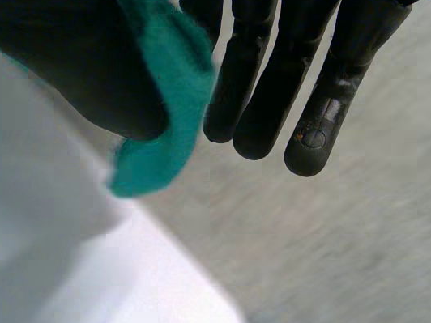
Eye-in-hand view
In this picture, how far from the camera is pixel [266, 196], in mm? 596 millimetres
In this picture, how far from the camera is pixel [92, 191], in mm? 521 millimetres
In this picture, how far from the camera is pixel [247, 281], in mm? 630 millimetres
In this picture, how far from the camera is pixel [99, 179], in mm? 564 millimetres
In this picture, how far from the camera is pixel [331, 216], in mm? 589 millimetres
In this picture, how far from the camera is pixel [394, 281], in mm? 596 millimetres
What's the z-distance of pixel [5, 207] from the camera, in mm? 361 millimetres
